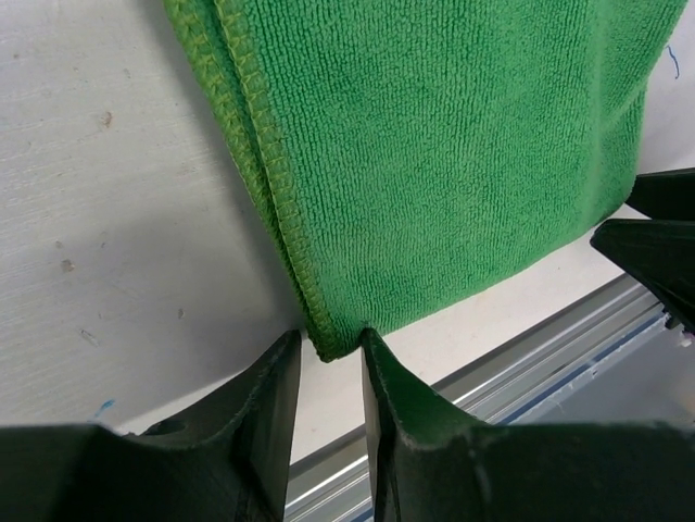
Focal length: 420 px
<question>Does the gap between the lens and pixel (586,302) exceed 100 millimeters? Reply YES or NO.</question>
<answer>YES</answer>
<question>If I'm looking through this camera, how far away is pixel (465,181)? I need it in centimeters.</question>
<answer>I'd say 13.2 centimeters.</answer>
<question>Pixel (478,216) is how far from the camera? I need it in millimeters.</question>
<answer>I'd say 142 millimeters.</answer>
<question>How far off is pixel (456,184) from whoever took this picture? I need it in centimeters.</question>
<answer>Roughly 13.1 centimeters.</answer>
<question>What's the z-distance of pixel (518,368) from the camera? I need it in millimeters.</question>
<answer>261 millimeters or so.</answer>
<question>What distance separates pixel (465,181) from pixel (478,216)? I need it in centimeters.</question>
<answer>My estimate is 1.6 centimeters.</answer>
